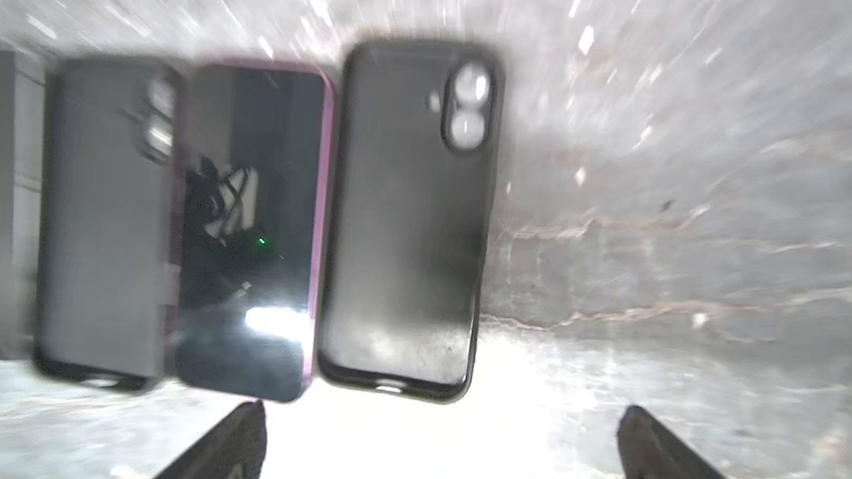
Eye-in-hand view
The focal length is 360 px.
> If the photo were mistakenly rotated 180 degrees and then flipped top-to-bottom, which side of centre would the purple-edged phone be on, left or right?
right
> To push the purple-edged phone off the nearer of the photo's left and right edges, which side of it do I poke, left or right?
right
